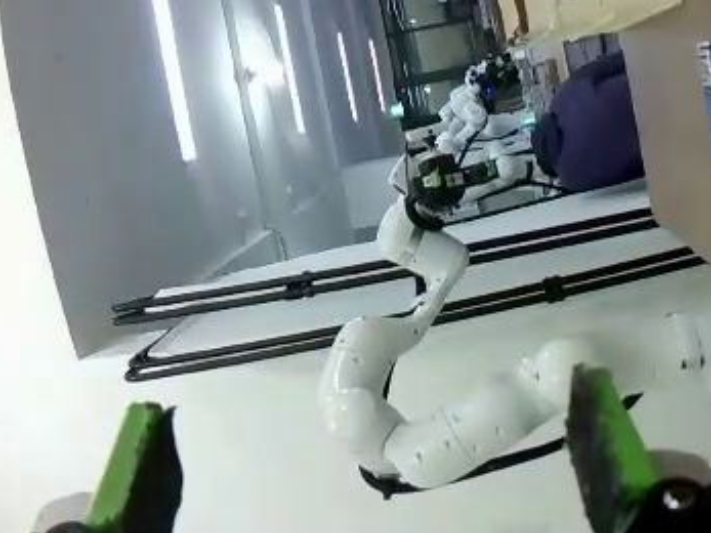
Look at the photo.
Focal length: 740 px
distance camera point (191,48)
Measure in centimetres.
Looks like 365.2 cm.
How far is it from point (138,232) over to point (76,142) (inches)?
They're about 19.6 in apart.
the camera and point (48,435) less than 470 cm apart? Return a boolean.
true
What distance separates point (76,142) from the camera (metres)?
The depth is 2.649 m.
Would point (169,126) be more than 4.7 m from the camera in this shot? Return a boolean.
false
